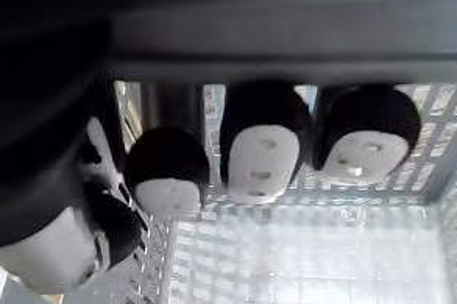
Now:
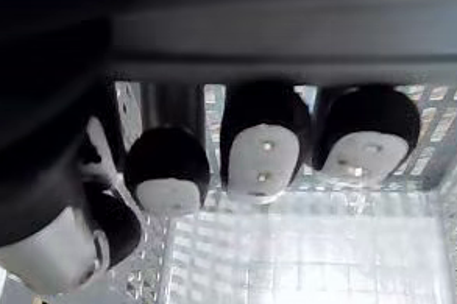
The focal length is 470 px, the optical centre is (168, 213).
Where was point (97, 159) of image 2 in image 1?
on the gripper
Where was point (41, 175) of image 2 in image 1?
on the gripper
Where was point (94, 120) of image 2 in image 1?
on the gripper
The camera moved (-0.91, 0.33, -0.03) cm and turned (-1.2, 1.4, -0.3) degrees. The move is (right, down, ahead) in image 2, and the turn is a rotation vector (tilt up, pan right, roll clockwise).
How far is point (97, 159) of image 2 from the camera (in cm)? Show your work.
In image 1: it moves with the camera, so can't triangulate
Depth by eye ≈ 9.2 cm
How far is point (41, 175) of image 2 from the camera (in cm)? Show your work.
In image 1: it moves with the camera, so can't triangulate
Depth by eye ≈ 6.7 cm
